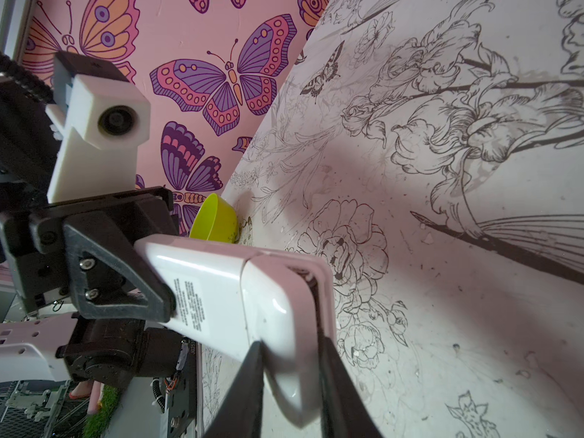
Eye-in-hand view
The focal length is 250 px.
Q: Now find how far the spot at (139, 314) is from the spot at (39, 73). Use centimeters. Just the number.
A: 51.3
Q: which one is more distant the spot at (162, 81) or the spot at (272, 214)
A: spot at (162, 81)
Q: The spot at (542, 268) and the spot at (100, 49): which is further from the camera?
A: spot at (100, 49)
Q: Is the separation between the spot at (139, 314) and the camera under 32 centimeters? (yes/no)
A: Yes
